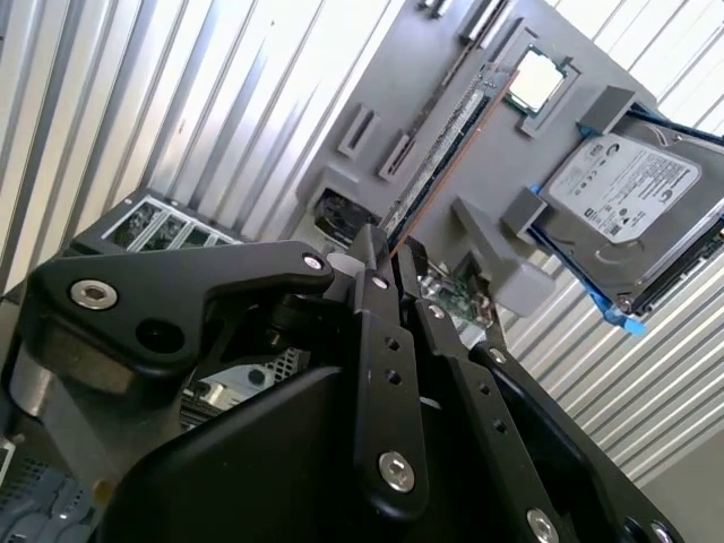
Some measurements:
Prompt: Which has more distance from the camera: the spot at (497, 421) or the spot at (111, 487)?
Response: spot at (497, 421)

